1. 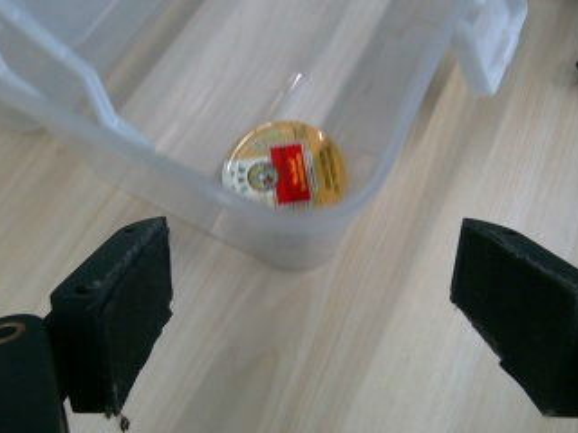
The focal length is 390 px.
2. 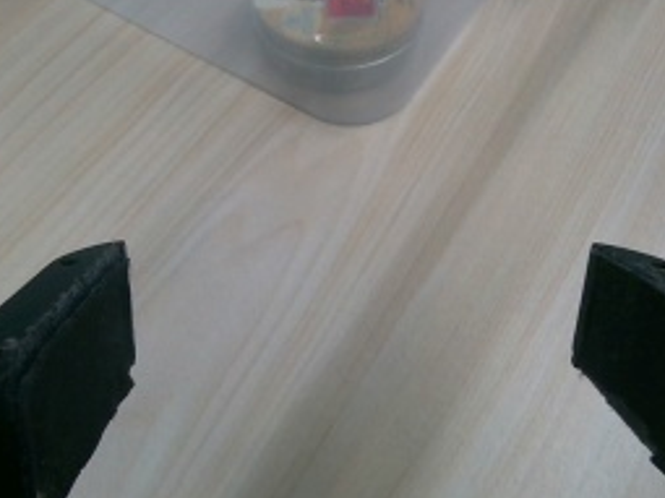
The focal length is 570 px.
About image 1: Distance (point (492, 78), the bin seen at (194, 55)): 7.7 in
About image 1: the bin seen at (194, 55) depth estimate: 11.1 in
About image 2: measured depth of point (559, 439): 7.1 in
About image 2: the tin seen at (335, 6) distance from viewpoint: 8.5 in
